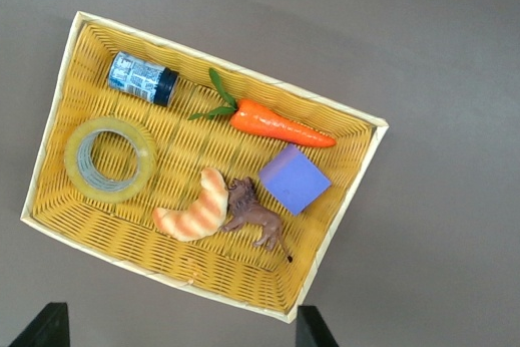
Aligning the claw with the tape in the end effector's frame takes 0.142 metres to the left and 0.006 metres up.
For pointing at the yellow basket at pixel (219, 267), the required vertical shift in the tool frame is down.
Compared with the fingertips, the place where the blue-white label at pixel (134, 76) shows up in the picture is higher.
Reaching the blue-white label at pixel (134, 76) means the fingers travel 0.080 metres to the left, 0.140 metres up and 0.324 metres forward.
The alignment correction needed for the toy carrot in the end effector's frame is 0.066 metres to the right and 0.090 metres up.
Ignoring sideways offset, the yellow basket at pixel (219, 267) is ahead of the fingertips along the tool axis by 0.374 metres.
